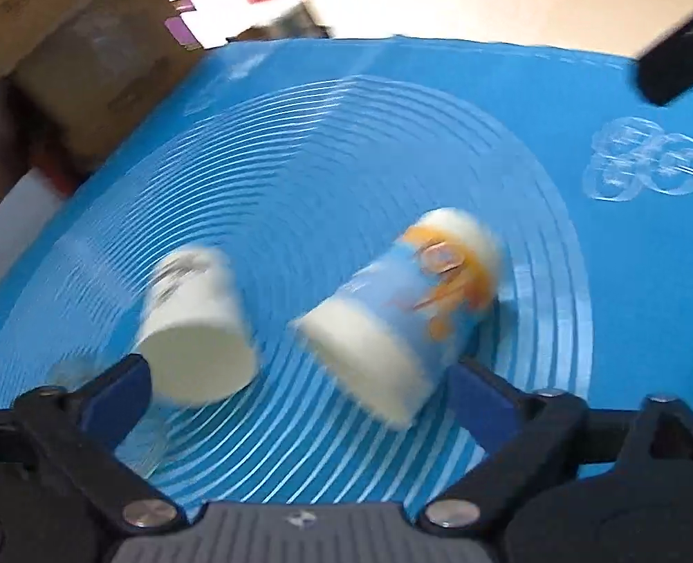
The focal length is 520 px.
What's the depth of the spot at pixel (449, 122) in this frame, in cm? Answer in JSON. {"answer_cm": 35.2}
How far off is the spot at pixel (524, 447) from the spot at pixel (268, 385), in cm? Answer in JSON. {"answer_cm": 22.7}
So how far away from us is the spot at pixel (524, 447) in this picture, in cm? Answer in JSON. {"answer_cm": 8.0}
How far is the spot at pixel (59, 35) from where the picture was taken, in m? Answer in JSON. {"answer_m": 0.539}
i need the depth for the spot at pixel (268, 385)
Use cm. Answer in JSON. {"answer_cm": 29.1}
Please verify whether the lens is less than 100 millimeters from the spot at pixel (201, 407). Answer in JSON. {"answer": false}
